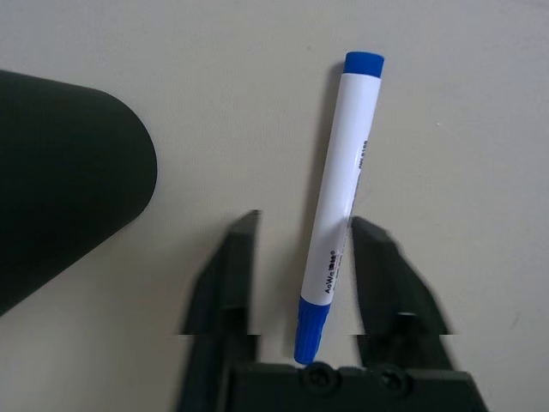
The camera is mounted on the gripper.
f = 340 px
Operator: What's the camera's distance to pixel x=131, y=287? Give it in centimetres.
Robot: 16.2 cm or so.
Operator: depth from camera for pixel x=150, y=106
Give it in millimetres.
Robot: About 140 mm.
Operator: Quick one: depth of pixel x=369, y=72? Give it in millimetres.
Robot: Close to 116 mm.
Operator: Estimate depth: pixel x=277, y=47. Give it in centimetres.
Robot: Close to 12.9 cm.
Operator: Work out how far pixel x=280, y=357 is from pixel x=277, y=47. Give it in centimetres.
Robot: 13.8 cm
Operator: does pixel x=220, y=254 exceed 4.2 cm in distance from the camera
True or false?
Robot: True
